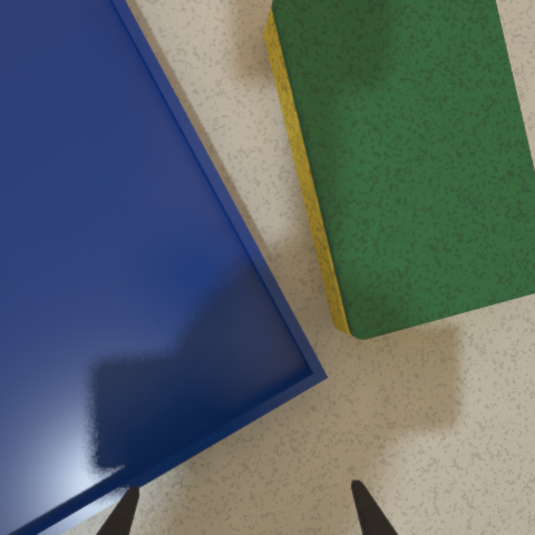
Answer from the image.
> After a 0.5 inches push forward along its pointing axis, is the end effector still shy of the sponge?
A: Yes B: No
A: Yes
> my fingertips and the point at (269,489): how far apart?
A: 2.4 inches B: 1.7 inches C: 1.1 inches D: 3.5 inches
C: 1.1 inches
> On which side, left or right, of the fingers is the sponge?
A: left B: right
B: right
> what correction lines the end effector up with the point at (417,349)? horizontal and vertical
A: 2.5 inches to the right; 1.0 inches down B: 2.5 inches to the left; 1.0 inches down C: 2.5 inches to the left; 1.0 inches up D: 2.5 inches to the right; 1.0 inches up
D: 2.5 inches to the right; 1.0 inches up
> What forward distance along the tool axis separates the fingertips from the point at (417,349)?
A: 1.6 inches B: 0.8 inches C: 3.2 inches
A: 1.6 inches
